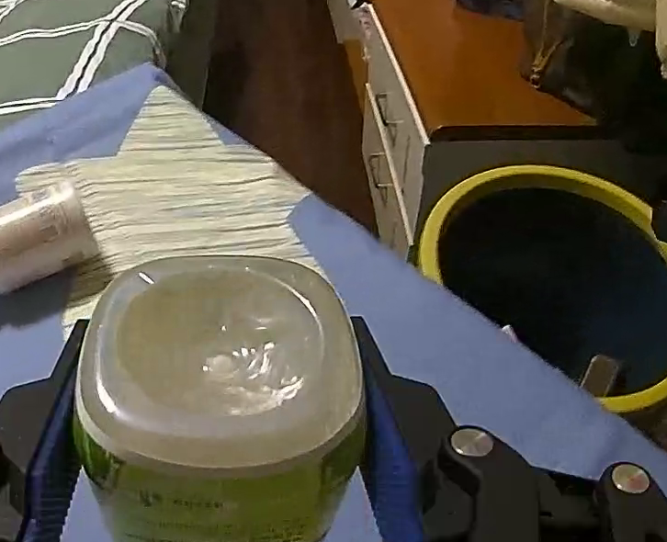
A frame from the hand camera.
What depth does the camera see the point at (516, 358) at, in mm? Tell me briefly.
280 mm, roughly.

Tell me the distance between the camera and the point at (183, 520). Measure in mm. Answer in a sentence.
I'd say 83 mm.

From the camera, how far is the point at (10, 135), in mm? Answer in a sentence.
The depth is 359 mm.

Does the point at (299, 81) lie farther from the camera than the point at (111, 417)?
yes

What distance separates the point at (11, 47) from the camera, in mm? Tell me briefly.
About 883 mm from the camera.

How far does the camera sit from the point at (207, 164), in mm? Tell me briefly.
371 mm, roughly.

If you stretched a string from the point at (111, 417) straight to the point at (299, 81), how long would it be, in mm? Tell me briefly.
About 2078 mm, straight-line.

